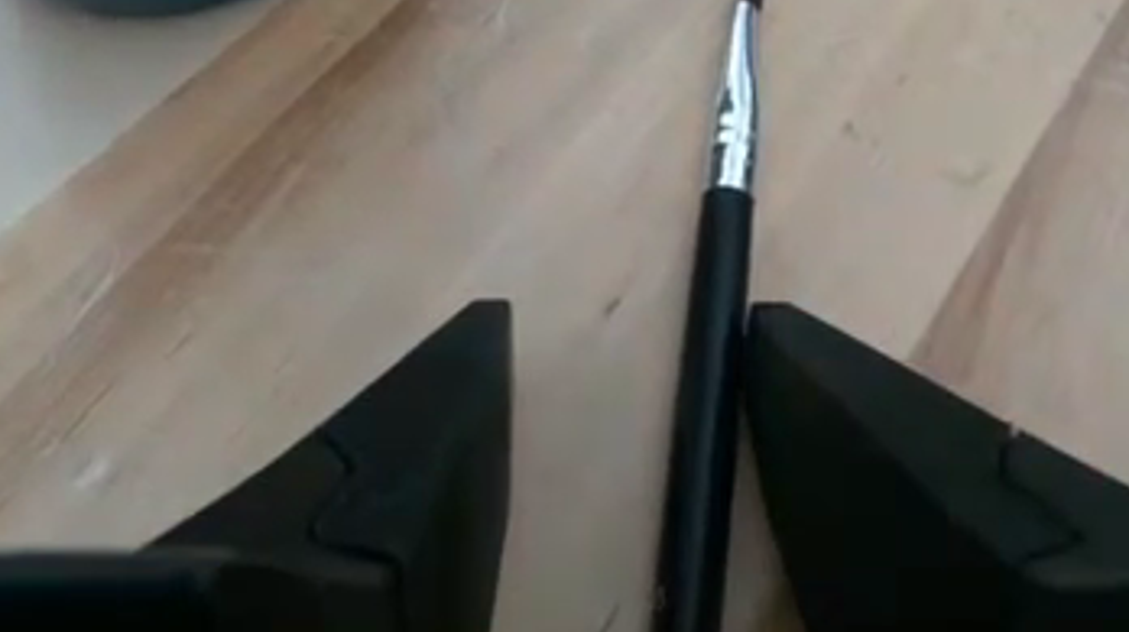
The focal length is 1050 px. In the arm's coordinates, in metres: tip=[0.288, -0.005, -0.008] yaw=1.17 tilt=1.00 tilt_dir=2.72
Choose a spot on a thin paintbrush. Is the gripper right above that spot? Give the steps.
Thin paintbrush: pixel (708, 426)
Spot straight below the gripper: (635, 370)
Error right in the image ≈ 0.006 m
Error up in the image ≈ -0.007 m
Image right, in the arm's axes = (cos(yaw), sin(yaw)) = (cos(1.17), sin(1.17)) = (0.390, 0.921)
Image up, in the arm's axes = (-sin(yaw), cos(yaw)) = (-0.921, 0.390)
Move = error right * image right + error up * image up = 0.006 * (0.390, 0.921) + (-0.007) * (-0.921, 0.390) = (0.009, 0.003) m
Target = tip + move = (0.288, -0.005) + (0.009, 0.003) = (0.297, -0.002) m
Distance to move = sqrt(0.009^2 + 0.003^2) = 0.009 m
Lined up (within 0.02 m)? 0.009 < 0.02, so yes
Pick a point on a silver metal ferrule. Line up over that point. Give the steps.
Silver metal ferrule: pixel (738, 128)
Spot straight below the gripper: (635, 370)
Error right in the image ≈ 0.013 m
Error up in the image ≈ 0.031 m
Image right, in the arm's axes = (cos(yaw), sin(yaw)) = (cos(1.17), sin(1.17)) = (0.390, 0.921)
Image up, in the arm's axes = (-sin(yaw), cos(yaw)) = (-0.921, 0.390)
Move = error right * image right + error up * image up = 0.013 * (0.390, 0.921) + 0.031 * (-0.921, 0.390) = (-0.023, 0.024) m
Target = tip + move = (0.288, -0.005) + (-0.023, 0.024) = (0.265, 0.019) m
Distance to move = sqrt((-0.023)^2 + 0.024^2) = 0.033 m
Lined up before the move (within 0.02 m)? 0.033 >= 0.02, so no
